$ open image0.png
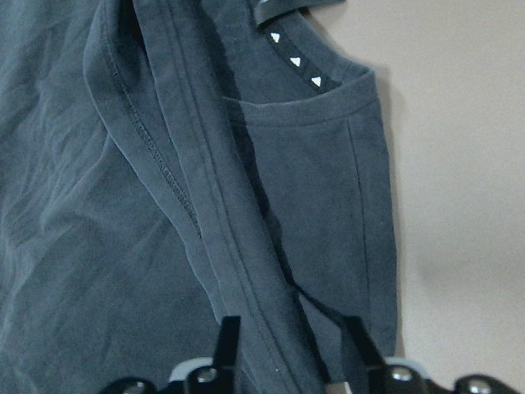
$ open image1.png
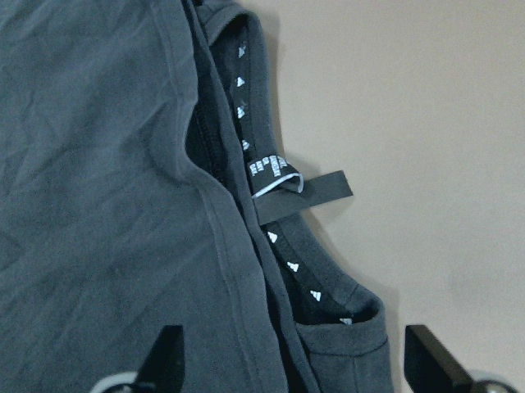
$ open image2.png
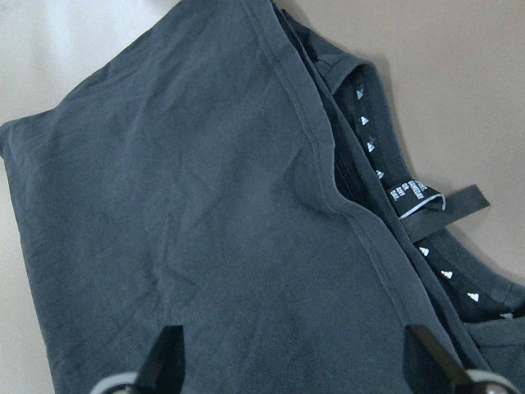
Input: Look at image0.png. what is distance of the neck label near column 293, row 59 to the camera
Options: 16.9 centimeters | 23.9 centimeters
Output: 23.9 centimeters
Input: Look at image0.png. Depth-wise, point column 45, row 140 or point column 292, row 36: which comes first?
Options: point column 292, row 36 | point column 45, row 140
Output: point column 292, row 36
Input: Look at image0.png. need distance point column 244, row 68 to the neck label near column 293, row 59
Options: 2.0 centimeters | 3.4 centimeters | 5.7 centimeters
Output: 3.4 centimeters
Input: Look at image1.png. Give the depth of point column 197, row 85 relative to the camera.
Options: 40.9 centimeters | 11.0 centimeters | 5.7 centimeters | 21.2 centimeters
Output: 21.2 centimeters
